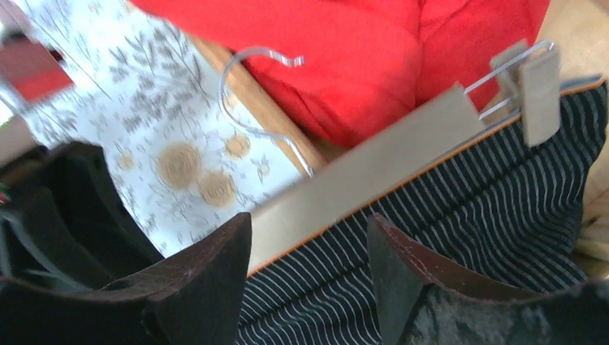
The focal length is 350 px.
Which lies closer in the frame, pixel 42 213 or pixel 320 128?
pixel 42 213

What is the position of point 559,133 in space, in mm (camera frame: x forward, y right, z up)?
(187, 138, 21)

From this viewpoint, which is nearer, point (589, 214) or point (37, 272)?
point (37, 272)

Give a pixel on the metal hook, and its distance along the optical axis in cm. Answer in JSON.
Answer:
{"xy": [224, 74], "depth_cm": 23.9}

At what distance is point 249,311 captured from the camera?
0.664 feet

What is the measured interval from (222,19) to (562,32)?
0.752 ft

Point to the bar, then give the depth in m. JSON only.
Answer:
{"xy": [369, 174], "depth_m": 0.185}

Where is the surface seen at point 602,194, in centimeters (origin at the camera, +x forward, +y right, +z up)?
(22.1, 19.2, -1.4)

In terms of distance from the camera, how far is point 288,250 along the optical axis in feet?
0.636

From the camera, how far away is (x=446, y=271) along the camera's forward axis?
82 mm

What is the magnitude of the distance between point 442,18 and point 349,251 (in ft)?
0.550

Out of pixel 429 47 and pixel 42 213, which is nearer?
pixel 42 213

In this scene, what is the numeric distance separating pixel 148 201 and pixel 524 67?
28.5 centimetres

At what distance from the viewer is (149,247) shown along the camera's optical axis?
0.222 m

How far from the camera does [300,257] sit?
0.194m

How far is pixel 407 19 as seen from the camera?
22.4cm

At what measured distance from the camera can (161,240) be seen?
0.972 feet

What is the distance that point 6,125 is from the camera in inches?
6.70
